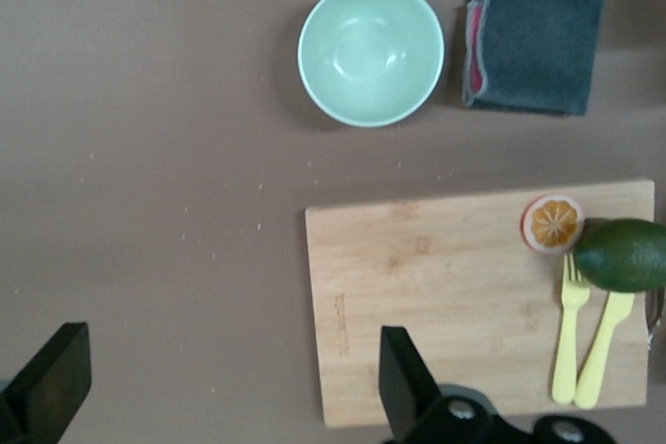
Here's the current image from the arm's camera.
Please estimate the fingertips' distance from the cutting board seen at (442, 267). (in centimeters)
Answer: Approximately 36.3 cm.
